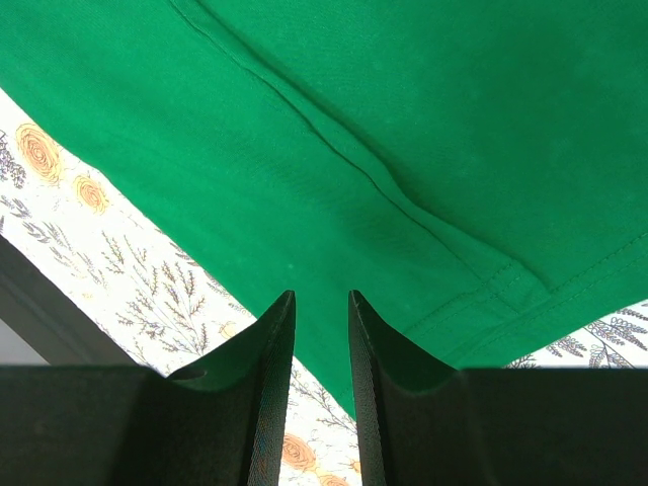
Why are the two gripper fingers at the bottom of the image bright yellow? The two gripper fingers are not yellow; they are black.
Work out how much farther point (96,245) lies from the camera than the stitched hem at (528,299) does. 10.7 centimetres
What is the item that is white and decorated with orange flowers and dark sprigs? It is a piece of patterned fabric, which appears to be a covering for the surface beneath.
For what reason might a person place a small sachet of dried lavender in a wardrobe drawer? It gives the stored clothes a pleasant scent and may help to deter moths.
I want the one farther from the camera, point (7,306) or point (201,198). Point (7,306)
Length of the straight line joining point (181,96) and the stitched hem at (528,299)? 17.4 centimetres
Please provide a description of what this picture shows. A black two-fingered gripper is positioned above a green garment or cloth with stitched edges, which lies on a white surface patterned with flowers and sprigs.
